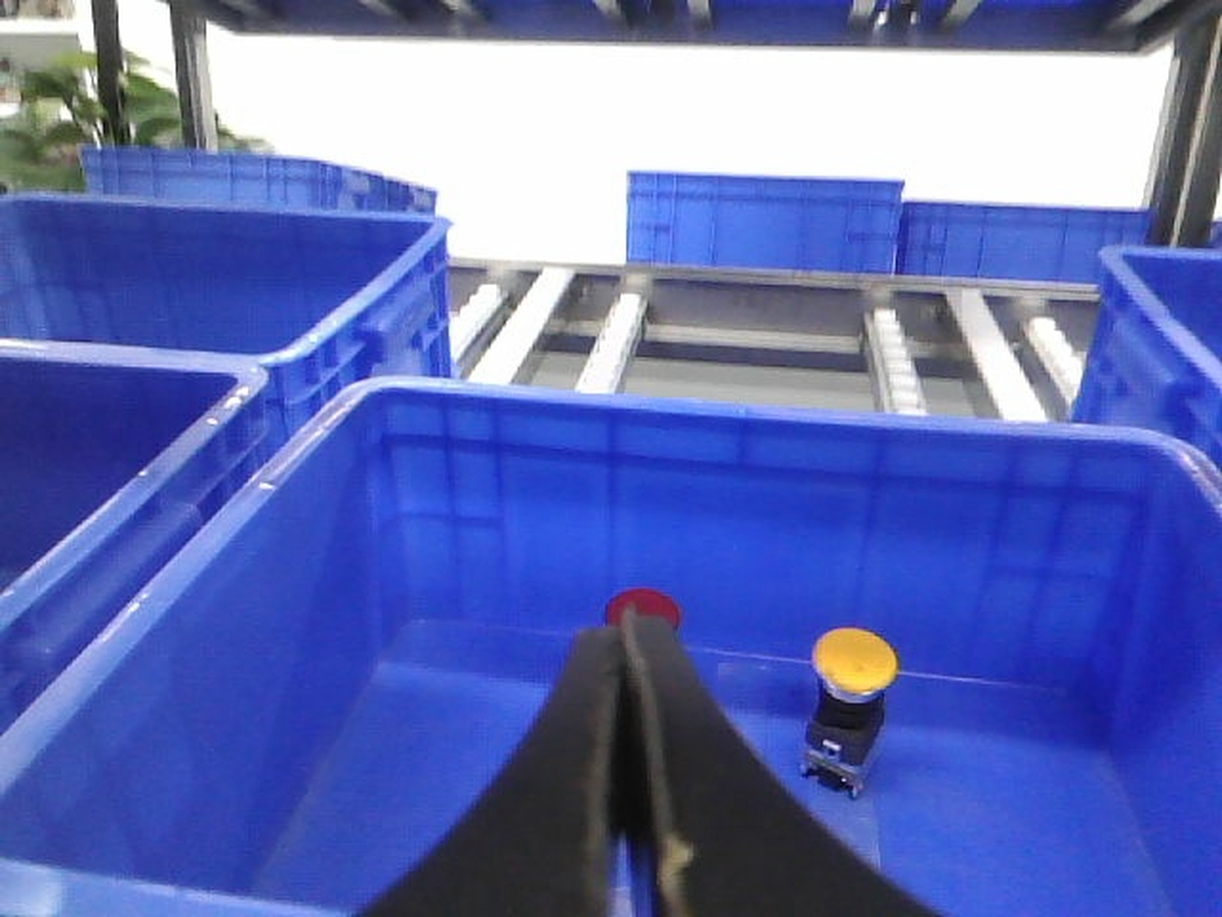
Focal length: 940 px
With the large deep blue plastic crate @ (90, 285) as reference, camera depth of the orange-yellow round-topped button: closer.
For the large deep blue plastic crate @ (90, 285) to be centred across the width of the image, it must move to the right.
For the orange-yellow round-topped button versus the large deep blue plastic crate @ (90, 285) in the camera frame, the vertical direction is down.
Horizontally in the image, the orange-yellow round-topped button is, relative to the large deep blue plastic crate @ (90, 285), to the right.
